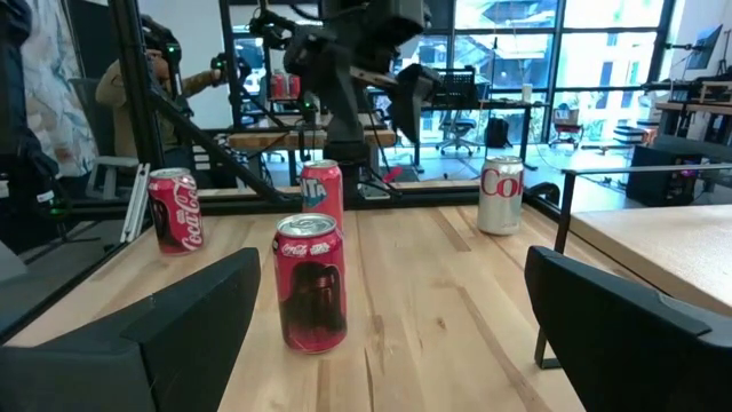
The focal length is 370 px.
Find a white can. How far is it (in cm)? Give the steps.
Pixel: (501, 176)
Opposite edges: (497, 234), (504, 155)
Span in pixels = √((504 - 497)² + (234 - 155)²) = 79 px
True span ≈ 13.1 cm
Distance from the camera = focal length × true span / span in pixels = 370 × 13.1 / 79 = 61.4 cm
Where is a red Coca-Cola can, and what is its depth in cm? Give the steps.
Pixel: (172, 188)
Opposite edges: (169, 169), (183, 253)
Span in pixels = √((183 - 169)² + (253 - 169)²) = 85 px
True span ≈ 13.9 cm
Distance from the camera = focal length × true span / span in pixels = 370 × 13.9 / 85 = 60.5 cm
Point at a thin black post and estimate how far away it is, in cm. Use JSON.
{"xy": [135, 86], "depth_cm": 76.8}
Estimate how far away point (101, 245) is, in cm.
66.5
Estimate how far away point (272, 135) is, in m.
2.184
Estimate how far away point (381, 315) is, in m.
0.425
